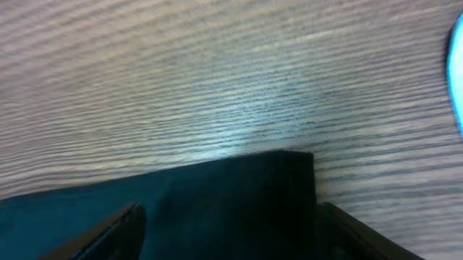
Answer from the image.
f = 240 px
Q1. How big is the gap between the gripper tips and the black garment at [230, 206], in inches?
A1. 1.1 inches away.

